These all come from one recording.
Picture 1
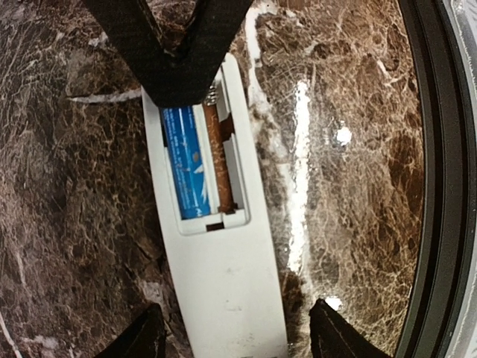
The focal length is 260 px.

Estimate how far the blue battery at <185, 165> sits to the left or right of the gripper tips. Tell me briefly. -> It comes to 18 millimetres left.
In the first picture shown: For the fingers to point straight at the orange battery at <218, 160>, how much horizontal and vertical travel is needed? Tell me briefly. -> Slide 7 millimetres left and 57 millimetres up.
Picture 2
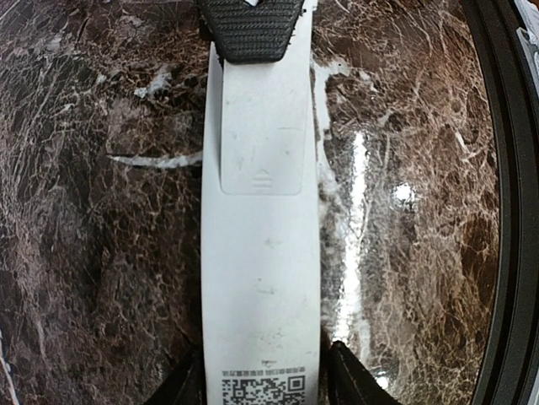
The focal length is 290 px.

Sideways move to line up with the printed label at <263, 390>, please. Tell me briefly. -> Roughly 2 millimetres left.
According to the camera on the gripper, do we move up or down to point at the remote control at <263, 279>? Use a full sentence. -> Shift up, then it points at the remote control at <263, 279>.
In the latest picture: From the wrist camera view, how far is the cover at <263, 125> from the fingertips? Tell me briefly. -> 77 millimetres in a straight line.
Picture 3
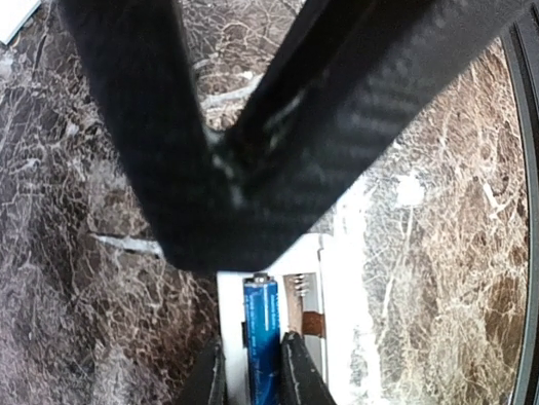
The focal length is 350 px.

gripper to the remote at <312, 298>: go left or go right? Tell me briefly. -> For the remote at <312, 298>, it's right.
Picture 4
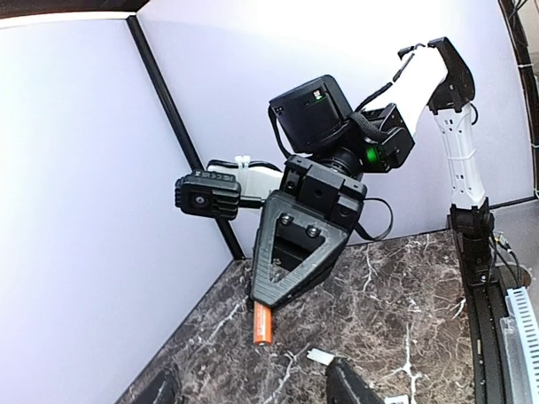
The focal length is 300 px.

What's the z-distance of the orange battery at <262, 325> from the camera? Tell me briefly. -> Around 172 millimetres.
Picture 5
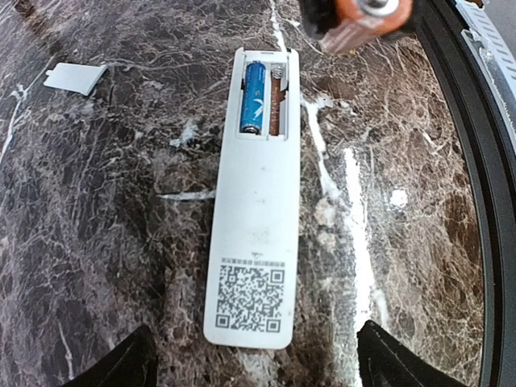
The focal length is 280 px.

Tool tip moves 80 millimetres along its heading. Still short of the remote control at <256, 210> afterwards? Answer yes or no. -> no
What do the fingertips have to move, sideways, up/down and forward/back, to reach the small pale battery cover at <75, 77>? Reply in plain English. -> 137 millimetres left, 100 millimetres up and 127 millimetres forward in the hand's frame.
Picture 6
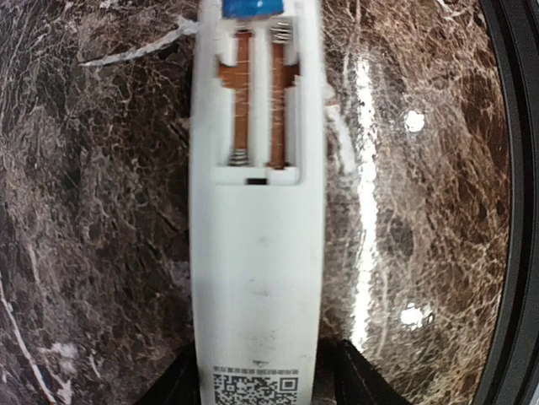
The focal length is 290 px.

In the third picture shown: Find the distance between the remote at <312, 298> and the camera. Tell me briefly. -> Depth: 97 millimetres.
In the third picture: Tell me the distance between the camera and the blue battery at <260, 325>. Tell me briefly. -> Looks like 89 millimetres.
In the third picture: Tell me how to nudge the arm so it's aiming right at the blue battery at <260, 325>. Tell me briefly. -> The offset is 1 millimetre right and 10 millimetres up.
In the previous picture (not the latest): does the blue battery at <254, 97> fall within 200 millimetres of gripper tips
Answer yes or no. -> yes
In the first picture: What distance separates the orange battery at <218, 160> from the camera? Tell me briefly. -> Close to 87 millimetres.
